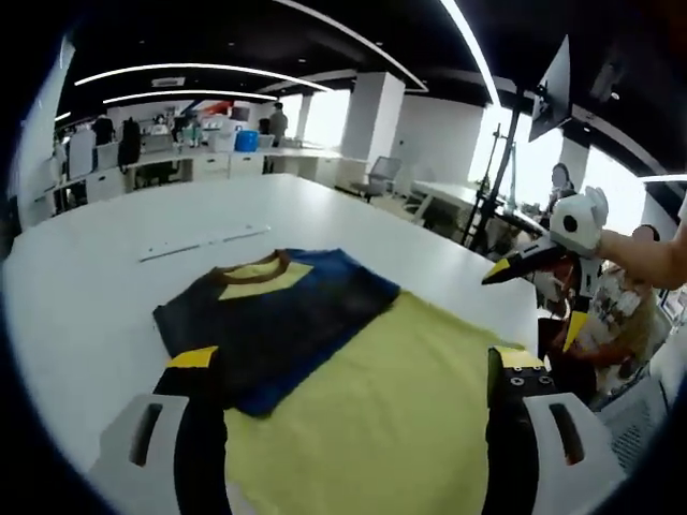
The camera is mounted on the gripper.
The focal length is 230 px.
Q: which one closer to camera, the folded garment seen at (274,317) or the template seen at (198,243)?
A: folded garment
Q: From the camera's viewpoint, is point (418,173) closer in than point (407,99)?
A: yep
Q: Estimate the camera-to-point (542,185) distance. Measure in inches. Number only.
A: 25.0
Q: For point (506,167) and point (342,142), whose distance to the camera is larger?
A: point (342,142)
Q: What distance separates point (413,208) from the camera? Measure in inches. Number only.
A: 99.2
